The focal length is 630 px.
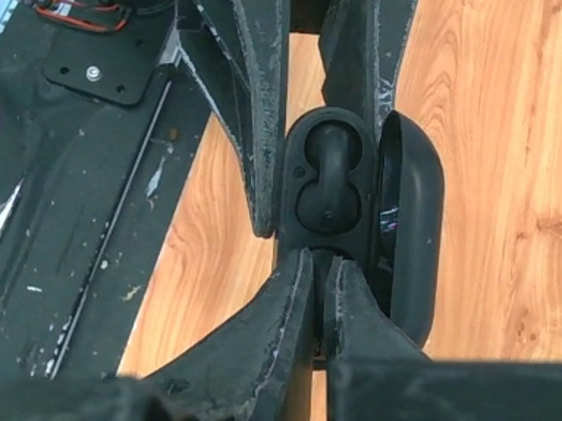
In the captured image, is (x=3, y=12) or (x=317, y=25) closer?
(x=317, y=25)

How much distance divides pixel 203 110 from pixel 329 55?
28.9 cm

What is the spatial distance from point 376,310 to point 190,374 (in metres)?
0.038

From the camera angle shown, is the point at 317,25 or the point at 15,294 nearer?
the point at 317,25

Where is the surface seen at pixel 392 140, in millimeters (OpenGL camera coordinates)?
(27, 17, -147)

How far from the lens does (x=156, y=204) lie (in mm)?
453

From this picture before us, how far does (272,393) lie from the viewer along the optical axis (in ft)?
0.250

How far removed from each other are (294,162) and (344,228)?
21 millimetres

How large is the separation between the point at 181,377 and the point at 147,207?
1.249 feet

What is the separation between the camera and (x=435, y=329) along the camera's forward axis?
0.450 metres

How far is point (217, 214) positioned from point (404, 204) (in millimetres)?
320

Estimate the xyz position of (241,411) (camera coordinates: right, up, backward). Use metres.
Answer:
(-0.004, -0.019, -0.061)

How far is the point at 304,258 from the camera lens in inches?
5.53

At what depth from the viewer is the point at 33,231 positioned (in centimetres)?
43.1

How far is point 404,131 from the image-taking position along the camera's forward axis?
5.72 inches

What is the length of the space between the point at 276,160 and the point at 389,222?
3.7cm

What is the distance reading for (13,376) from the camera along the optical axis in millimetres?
407

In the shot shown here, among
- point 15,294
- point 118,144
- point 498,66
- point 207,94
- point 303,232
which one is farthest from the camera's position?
point 498,66

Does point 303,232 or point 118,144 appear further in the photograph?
point 118,144

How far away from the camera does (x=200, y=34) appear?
201mm

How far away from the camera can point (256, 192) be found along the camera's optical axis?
170 mm

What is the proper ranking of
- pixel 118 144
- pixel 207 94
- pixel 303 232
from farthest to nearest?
1. pixel 118 144
2. pixel 207 94
3. pixel 303 232

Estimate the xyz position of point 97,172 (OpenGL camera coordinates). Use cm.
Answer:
(-12.5, 2.7, -44.9)
